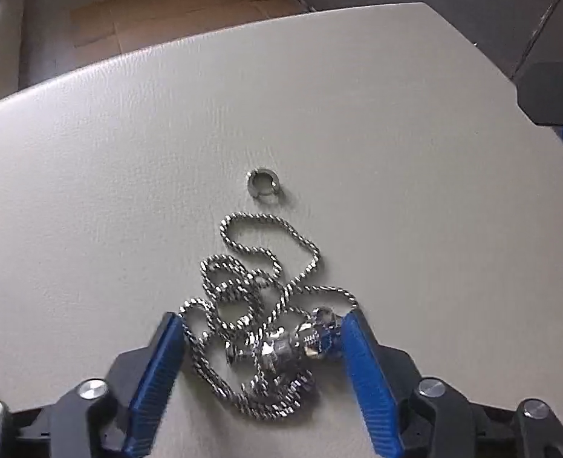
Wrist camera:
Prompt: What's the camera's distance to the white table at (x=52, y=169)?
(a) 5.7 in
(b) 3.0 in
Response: a

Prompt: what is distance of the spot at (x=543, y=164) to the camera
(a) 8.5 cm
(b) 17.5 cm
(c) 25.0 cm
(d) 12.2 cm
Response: b

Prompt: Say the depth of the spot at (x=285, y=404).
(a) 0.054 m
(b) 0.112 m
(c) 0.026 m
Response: b

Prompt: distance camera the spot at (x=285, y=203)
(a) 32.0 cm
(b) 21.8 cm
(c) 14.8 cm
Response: c

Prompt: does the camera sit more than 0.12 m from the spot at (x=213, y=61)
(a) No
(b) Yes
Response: b

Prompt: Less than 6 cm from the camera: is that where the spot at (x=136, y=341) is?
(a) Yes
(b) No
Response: b

